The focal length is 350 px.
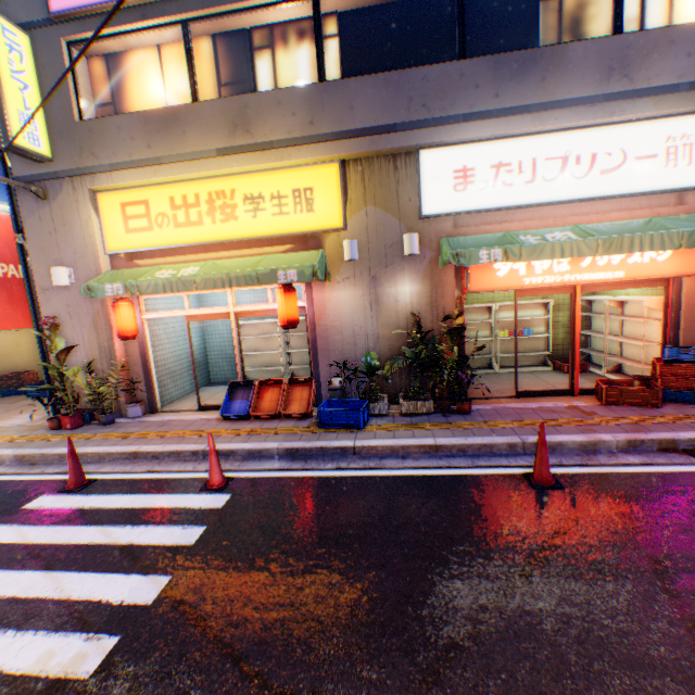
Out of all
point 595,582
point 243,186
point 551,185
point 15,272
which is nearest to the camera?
point 595,582

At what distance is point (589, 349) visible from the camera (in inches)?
395

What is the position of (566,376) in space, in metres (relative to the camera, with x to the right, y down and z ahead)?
(5.79, 0.76, 9.20)

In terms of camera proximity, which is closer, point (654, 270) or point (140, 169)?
point (654, 270)

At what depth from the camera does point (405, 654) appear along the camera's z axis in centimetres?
267

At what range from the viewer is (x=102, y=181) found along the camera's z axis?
25.4ft

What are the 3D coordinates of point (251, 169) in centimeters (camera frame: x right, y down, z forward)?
(-207, -383, 749)

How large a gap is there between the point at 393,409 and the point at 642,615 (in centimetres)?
506

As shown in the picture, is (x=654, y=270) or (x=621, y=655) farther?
(x=654, y=270)

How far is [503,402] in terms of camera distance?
756cm

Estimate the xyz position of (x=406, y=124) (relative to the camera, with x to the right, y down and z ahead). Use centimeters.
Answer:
(116, -439, 684)

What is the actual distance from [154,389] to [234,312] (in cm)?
295

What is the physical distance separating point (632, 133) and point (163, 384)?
1179 centimetres

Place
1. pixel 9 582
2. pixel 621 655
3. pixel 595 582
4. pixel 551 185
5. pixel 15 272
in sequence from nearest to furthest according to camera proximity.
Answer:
pixel 621 655
pixel 595 582
pixel 9 582
pixel 551 185
pixel 15 272

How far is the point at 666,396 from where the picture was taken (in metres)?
6.79

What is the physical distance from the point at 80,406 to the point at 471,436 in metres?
9.22

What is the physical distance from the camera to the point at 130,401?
28.0 ft

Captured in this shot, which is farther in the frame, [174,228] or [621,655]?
[174,228]

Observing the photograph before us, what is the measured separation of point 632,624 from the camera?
2.76 m

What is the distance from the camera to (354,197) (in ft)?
24.4

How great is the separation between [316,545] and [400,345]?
4.75 m

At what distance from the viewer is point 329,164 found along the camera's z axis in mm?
7238

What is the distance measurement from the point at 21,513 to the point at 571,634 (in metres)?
6.93
